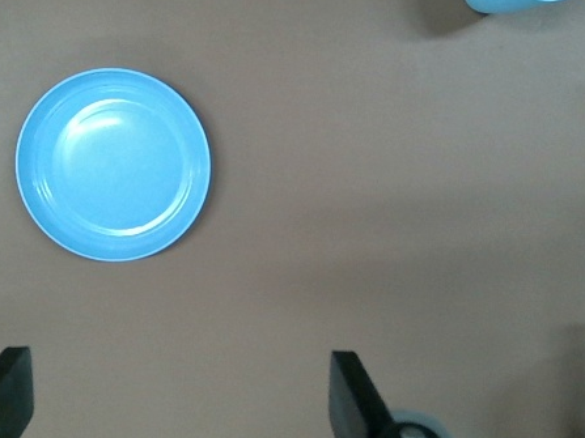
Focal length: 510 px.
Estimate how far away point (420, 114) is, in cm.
54.5
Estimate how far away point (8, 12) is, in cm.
52.4
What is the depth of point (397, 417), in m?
0.58
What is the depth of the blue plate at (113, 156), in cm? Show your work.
Physical size ≈ 20.0 cm
Opposite edges: (16, 164), (210, 164)
Size in pixels = 210 - 16 = 194 px
Depth = focal length * physical size / size in pixels = 510 * 20.0 / 194 = 52.6 cm
